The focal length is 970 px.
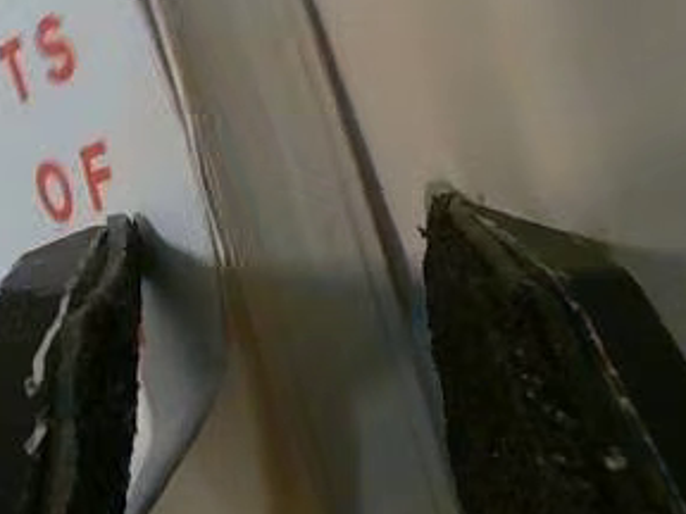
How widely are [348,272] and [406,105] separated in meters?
0.02

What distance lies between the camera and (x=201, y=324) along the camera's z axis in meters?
0.11

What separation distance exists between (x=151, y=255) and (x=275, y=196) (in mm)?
16

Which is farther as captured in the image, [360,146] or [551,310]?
[360,146]

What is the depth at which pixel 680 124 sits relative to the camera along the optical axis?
0.297ft

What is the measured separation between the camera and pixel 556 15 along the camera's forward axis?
92mm

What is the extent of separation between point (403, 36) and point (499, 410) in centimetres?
4.1

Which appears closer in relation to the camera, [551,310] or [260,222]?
[551,310]

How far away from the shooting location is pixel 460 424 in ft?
0.32

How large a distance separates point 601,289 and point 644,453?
0.01 metres

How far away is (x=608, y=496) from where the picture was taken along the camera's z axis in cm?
7.0

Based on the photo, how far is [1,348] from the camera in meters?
0.07

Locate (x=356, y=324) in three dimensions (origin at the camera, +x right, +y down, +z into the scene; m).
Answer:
(0.001, 0.007, 0.109)

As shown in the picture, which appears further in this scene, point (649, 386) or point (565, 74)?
point (565, 74)

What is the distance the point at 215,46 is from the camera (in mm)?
98

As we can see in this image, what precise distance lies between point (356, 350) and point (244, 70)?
33 millimetres

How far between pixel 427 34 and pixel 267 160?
0.02 m

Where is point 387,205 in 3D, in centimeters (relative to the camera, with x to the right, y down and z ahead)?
(0.4, -0.6, 10.8)

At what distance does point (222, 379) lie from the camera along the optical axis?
0.11 meters

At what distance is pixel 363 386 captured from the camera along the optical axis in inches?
4.37

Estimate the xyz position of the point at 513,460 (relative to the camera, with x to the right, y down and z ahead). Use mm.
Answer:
(13, 16, 82)
